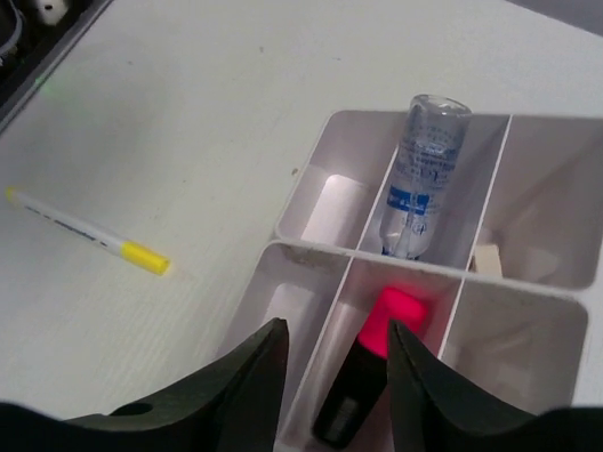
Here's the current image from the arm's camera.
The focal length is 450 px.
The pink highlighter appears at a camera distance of 25 cm.
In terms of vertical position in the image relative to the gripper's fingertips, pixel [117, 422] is further down.
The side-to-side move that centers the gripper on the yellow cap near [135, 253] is 14 cm left.
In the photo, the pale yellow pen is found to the left of the gripper.
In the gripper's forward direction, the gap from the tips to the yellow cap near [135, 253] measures 12 cm.
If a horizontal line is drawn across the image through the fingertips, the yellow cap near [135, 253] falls above it.
